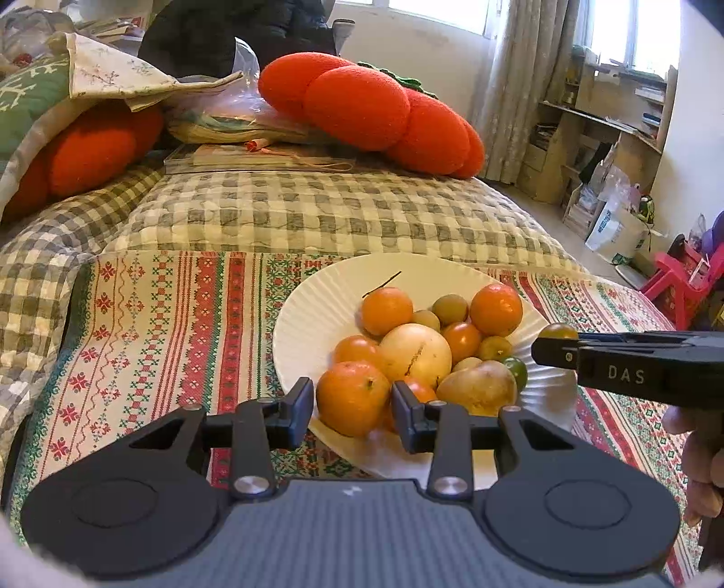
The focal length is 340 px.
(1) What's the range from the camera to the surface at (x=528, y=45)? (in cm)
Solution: 141.1 centimetres
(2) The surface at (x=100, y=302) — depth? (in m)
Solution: 0.240 metres
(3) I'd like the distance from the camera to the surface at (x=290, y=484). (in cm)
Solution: 6.1 centimetres
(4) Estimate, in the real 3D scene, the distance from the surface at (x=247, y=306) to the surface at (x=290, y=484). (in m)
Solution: 0.235 metres
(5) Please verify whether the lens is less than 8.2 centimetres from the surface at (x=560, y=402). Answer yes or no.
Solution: no
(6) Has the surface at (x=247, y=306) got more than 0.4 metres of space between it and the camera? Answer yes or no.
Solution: no
